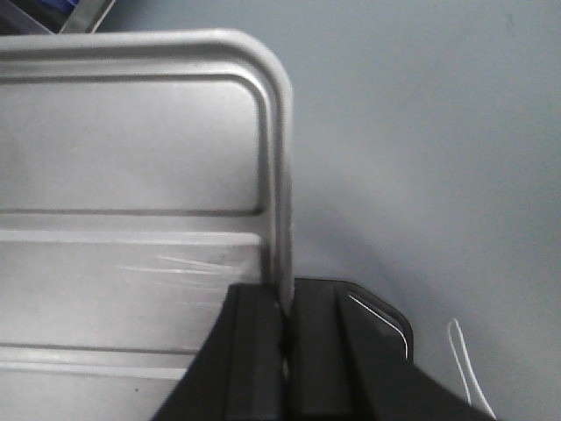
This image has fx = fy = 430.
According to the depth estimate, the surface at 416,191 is 37.6 in from the camera.
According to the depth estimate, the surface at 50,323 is 5.9 in from the camera.
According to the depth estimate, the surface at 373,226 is 38.3 in from the camera.
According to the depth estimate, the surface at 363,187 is 37.8 in from the camera.
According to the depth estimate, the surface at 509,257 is 38.0 in from the camera.
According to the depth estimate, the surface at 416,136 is 37.4 in from the camera.
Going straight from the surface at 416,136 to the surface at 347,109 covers 6.4 in.
